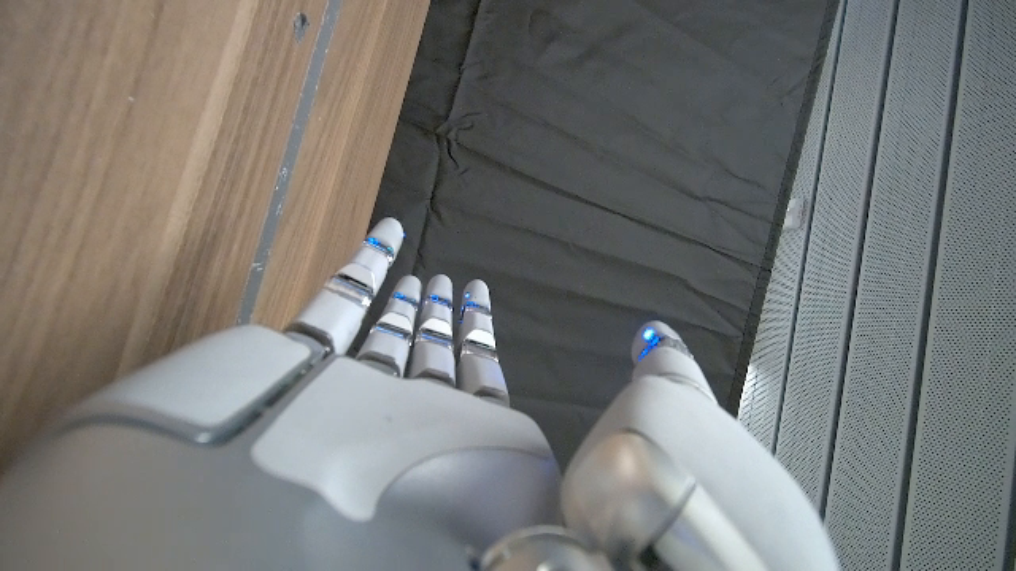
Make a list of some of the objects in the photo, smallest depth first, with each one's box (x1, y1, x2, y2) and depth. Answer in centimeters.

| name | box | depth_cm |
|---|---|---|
| brown wooden panel | [254, 0, 429, 327] | 33.8 |
| dark grey fabric sheet | [375, 0, 827, 463] | 71.4 |
| perforated grey metal panel | [826, 0, 964, 569] | 111.9 |
| perforated grey metal panel | [776, 2, 895, 508] | 132.1 |
| perforated grey metal panel | [738, 6, 843, 450] | 148.3 |

